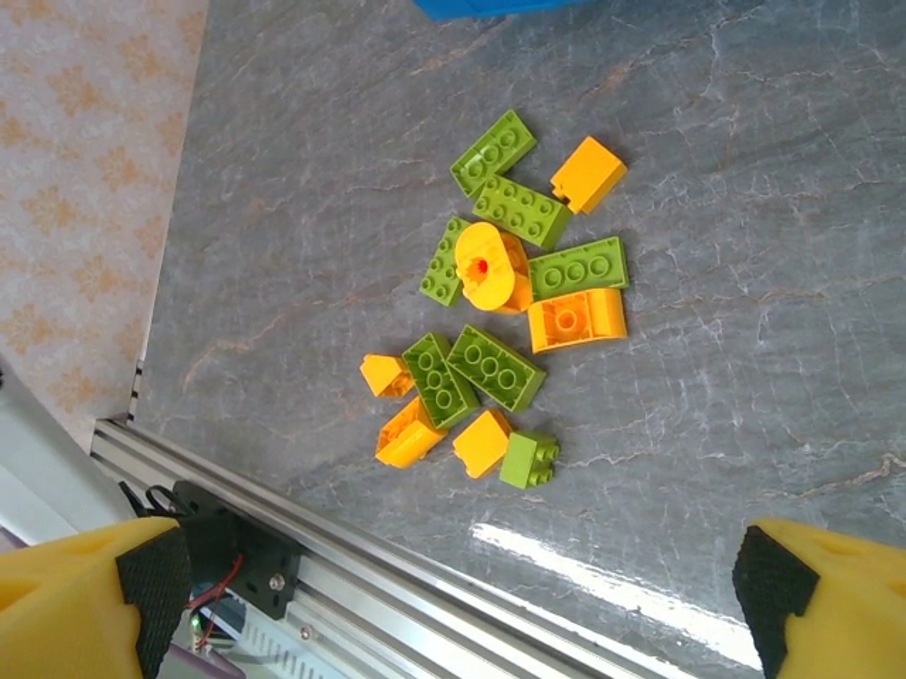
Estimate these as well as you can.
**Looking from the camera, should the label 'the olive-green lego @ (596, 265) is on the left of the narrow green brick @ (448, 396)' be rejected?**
yes

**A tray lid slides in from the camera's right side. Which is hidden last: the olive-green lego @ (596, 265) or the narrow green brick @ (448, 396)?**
the narrow green brick

